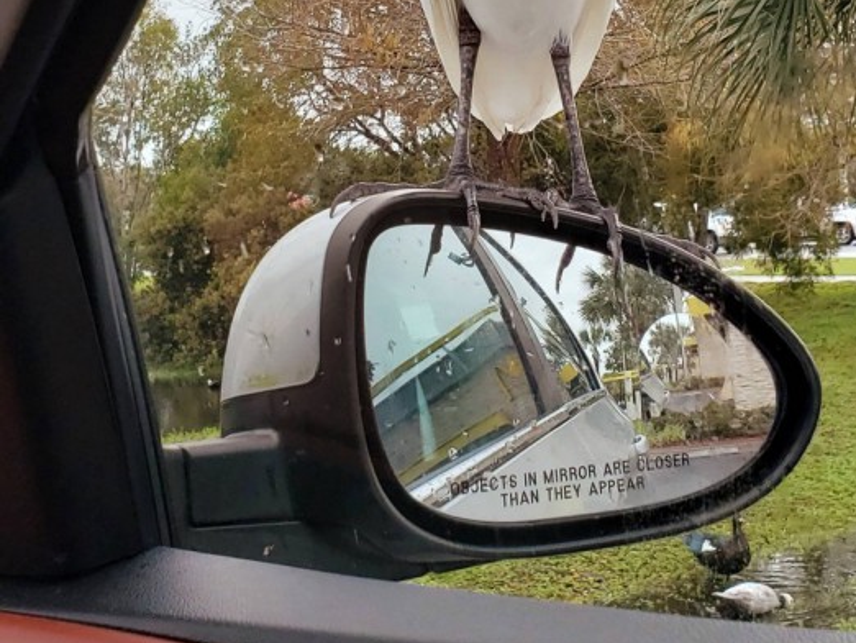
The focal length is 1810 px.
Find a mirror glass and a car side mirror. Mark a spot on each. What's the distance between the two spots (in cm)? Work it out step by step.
Mirror glass: pixel (551, 379), depth ≈ 70.9 cm
Car side mirror: pixel (494, 387), depth ≈ 73.6 cm
Difference in the image plane ≈ 2.4 cm
Depth difference = 73.6 - 70.9 = 2.7 cm
Distance = √(difference in the image plane² + depth difference²) = √(2.4² + 2.7²) = 3.6 cm
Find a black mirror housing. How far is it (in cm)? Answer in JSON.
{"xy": [351, 440], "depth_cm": 75.2}
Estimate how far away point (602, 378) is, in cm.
69.5
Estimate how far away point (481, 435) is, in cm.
73.2
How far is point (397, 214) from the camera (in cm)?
74.9
